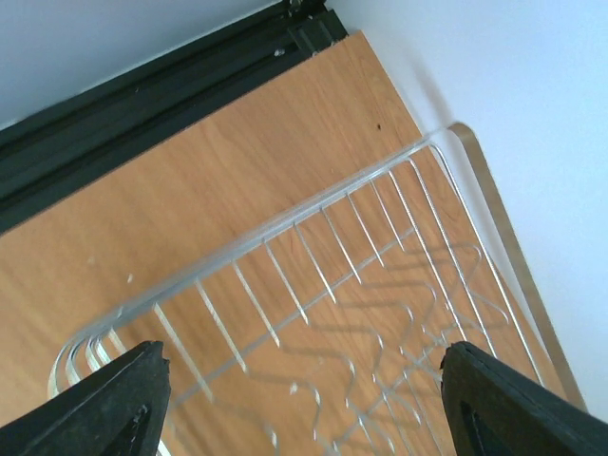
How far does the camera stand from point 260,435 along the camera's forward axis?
29.4 cm

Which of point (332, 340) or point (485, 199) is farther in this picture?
point (485, 199)

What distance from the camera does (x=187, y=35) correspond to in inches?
13.08

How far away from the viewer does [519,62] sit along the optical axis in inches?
12.07

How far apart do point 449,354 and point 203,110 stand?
0.938 feet

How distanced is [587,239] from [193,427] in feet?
1.284

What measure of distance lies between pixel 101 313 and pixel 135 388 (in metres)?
0.201

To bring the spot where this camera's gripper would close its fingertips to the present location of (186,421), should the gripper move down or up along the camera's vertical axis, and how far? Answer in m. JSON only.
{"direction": "down", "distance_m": 0.105}

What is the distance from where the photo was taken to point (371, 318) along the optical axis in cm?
35.9

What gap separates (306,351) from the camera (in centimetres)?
32.1

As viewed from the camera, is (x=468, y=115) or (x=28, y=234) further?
(x=468, y=115)

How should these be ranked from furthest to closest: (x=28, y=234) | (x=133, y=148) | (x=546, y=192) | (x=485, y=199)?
(x=485, y=199), (x=546, y=192), (x=133, y=148), (x=28, y=234)

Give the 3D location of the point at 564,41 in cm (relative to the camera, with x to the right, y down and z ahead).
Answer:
(19.9, -14.2, 27.7)

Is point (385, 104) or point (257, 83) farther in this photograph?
point (385, 104)

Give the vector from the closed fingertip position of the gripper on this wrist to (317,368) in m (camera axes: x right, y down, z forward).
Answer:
(0.013, 0.087, 0.230)

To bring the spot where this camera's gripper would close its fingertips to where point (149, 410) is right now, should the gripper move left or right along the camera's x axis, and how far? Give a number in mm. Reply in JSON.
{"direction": "left", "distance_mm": 36}

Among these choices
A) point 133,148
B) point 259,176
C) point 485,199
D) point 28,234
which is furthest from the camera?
point 485,199

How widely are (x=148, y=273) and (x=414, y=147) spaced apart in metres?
0.301

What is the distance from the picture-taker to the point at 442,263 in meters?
0.412

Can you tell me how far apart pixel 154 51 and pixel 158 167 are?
0.114m

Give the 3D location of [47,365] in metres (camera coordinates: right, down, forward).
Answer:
(-0.160, 0.086, 0.232)

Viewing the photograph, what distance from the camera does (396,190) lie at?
39.2 centimetres

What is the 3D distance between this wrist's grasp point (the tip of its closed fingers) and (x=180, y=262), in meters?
0.205

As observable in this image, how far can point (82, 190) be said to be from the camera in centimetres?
25.1

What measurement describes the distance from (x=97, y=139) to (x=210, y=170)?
0.084m

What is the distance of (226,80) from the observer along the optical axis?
0.329 meters

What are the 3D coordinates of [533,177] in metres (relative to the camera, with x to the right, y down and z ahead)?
(0.226, -0.051, 0.358)
